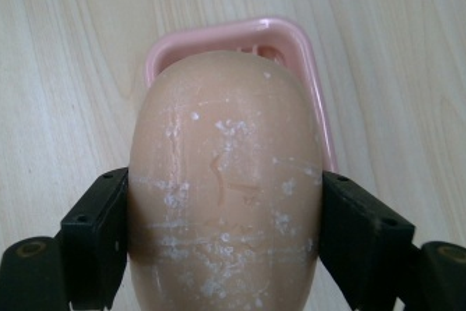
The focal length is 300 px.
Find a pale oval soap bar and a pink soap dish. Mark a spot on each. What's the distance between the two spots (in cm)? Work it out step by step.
Pale oval soap bar: pixel (226, 161), depth ≈ 6.8 cm
Pink soap dish: pixel (268, 36), depth ≈ 15.2 cm
Difference across the image ≈ 7.1 cm
Depth difference = 15.2 - 6.8 = 8.4 cm
Total distance = √(difference across the image² + depth difference²) = √(7.1² + 8.4²) = 11.0 cm
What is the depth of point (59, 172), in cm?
17.8
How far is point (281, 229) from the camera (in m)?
0.070
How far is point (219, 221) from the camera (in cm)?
6.8
